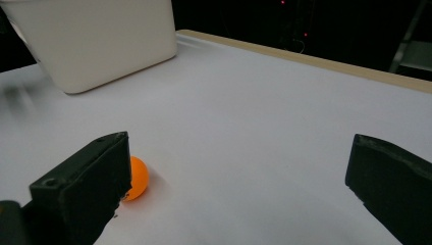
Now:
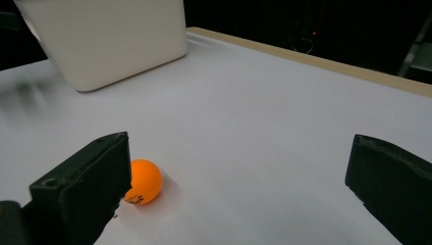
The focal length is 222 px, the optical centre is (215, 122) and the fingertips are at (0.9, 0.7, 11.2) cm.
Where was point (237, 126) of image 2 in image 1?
[228, 124]
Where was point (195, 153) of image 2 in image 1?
[184, 150]
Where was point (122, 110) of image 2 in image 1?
[113, 111]
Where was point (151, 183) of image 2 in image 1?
[138, 179]
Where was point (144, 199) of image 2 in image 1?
[130, 195]
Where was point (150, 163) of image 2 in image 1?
[138, 160]
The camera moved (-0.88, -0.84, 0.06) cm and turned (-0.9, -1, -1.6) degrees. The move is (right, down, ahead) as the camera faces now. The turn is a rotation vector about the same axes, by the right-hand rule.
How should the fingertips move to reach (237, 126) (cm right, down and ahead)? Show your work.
In image 1: (228, 124)
Lens distortion: small
Without the rotation = (228, 124) rotated by (0.9, 1, 1.6) degrees = (232, 121)
Parallax in x = 232 - 237 = -5 px, too small to triangulate
Estimated depth: about 28.4 cm
Right of the camera = (x - centre x) * depth / focal length = (237 - 215) * 28.4 / 222 = 2.8 cm
Down from the camera = (y - centre y) * depth / focal length = (126 - 122) * 28.4 / 222 = 0.5 cm
From the fingertips = (right, down, depth) - fingertips = (2.8, 0.5, 28.4) - (0.9, 0.7, 11.2) = (1.9, -0.2, 17.2) cm
Would the fingertips close on that exact spot? no
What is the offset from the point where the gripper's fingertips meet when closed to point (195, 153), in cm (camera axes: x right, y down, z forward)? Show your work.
In image 1: (184, 150)
Lens distortion: small
Without the rotation = (184, 150) rotated by (0.9, 1, 1.6) degrees = (187, 146)
Parallax in x = 187 - 195 = -8 px, too small to triangulate
Estimated depth: about 25.1 cm
Right of the camera = (x - centre x) * depth / focal length = (195 - 215) * 25.1 / 222 = -2.3 cm
Down from the camera = (y - centre y) * depth / focal length = (153 - 122) * 25.1 / 222 = 3.5 cm
From the fingertips = (right, down, depth) - fingertips = (-2.3, 3.5, 25.1) - (0.9, 0.7, 11.2) = (-3.2, 2.8, 13.9) cm
Would the fingertips close on that exact spot? no
